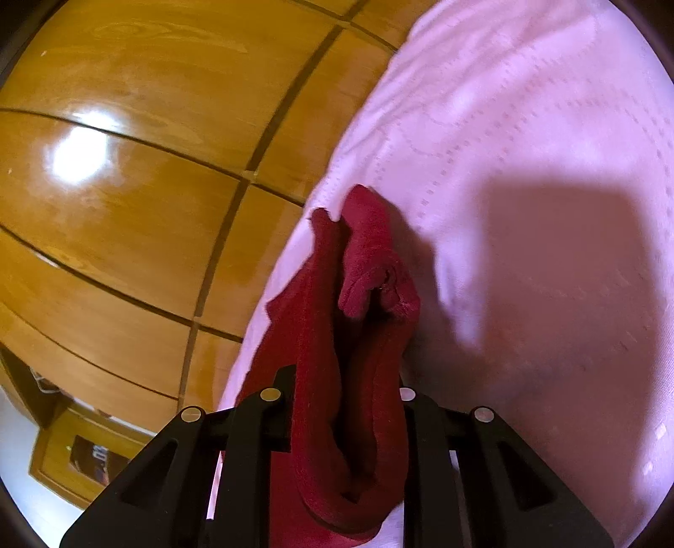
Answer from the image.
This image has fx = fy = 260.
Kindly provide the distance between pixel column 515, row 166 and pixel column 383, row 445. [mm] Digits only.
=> 127
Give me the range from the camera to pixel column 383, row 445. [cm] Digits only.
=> 6.1
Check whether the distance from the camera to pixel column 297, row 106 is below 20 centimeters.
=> No.
